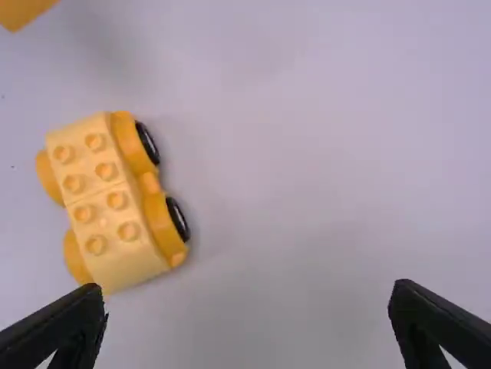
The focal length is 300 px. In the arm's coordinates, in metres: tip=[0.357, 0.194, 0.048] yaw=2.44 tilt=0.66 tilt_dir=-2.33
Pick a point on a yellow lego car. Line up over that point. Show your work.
Yellow lego car: pixel (97, 163)
Where the gripper would land: (243, 276)
Error right in the image: about -0.072 m
Error up in the image: about 0.058 m
Image right, in the arm's axes = (cos(yaw), sin(yaw)) = (cos(2.44), sin(2.44)) = (-0.764, 0.645)
Image up, in the arm's axes = (-sin(yaw), cos(yaw)) = (-0.645, -0.764)
Move = error right * image right + error up * image up = -0.072 * (-0.764, 0.645) + 0.058 * (-0.645, -0.764) = (0.018, -0.091) m
Goal = tip + move = (0.357, 0.194) + (0.018, -0.091) = (0.375, 0.103) m
Length of the move = sqrt(0.018^2 + (-0.091)^2) = 0.093 m
Already lined up (within 0.02 m)? 0.093 >= 0.02, so no
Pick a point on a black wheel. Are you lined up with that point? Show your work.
Black wheel: pixel (146, 137)
Where the gripper would land: (243, 276)
Error right in the image: about -0.055 m
Error up in the image: about 0.078 m
Image right, in the arm's axes = (cos(yaw), sin(yaw)) = (cos(2.44), sin(2.44)) = (-0.764, 0.645)
Image up, in the arm's axes = (-sin(yaw), cos(yaw)) = (-0.645, -0.764)
Move = error right * image right + error up * image up = -0.055 * (-0.764, 0.645) + 0.078 * (-0.645, -0.764) = (-0.008, -0.095) m
Goal = tip + move = (0.357, 0.194) + (-0.008, -0.095) = (0.349, 0.099) m
Length of the move = sqrt((-0.008)^2 + (-0.095)^2) = 0.095 m
Lined up (within 0.02 m)? 0.095 >= 0.02, so no
